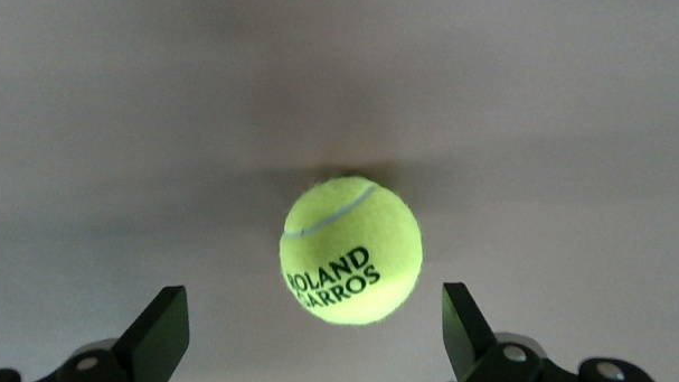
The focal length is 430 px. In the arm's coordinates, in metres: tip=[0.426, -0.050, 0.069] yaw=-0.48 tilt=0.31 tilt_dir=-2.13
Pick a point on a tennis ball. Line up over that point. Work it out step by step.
Tennis ball: at (352, 252)
Going straight down, the gripper lands at: (317, 265)
Gap right in the picture ≈ 0.014 m
Gap up in the picture ≈ 0.006 m
Picture right, in the arm's axes = (cos(yaw), sin(yaw)) = (cos(-0.48), sin(-0.48)) = (0.887, -0.462)
Picture up, in the arm's axes = (-sin(yaw), cos(yaw)) = (0.462, 0.887)
Move = gap right × picture right + gap up × picture up = 0.014 × (0.887, -0.462) + 0.006 × (0.462, 0.887) = (0.015, -0.001) m
Target = tip + move = (0.426, -0.050) + (0.015, -0.001) = (0.441, -0.051) m
Length of the move = √(0.015² + (-0.001)²) = 0.015 m
Already lined up (within 0.02 m)? 0.015 < 0.02, so yes
